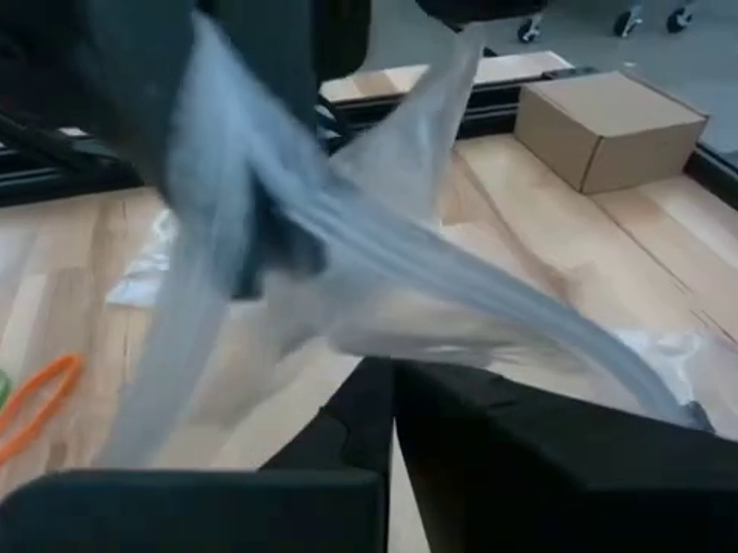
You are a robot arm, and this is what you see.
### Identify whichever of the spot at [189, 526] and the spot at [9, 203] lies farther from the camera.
It's the spot at [9, 203].

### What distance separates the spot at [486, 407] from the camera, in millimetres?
66 millimeters.

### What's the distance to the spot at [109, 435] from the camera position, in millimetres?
Depth: 250 millimeters.

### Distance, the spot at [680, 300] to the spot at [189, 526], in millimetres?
Approximately 367 millimeters.

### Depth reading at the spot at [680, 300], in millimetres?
About 332 millimeters.

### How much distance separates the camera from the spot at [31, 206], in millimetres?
401 millimeters, roughly.

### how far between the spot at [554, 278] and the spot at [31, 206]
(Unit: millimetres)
I'd say 417 millimeters.

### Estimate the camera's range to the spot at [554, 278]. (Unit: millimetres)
Approximately 345 millimeters.

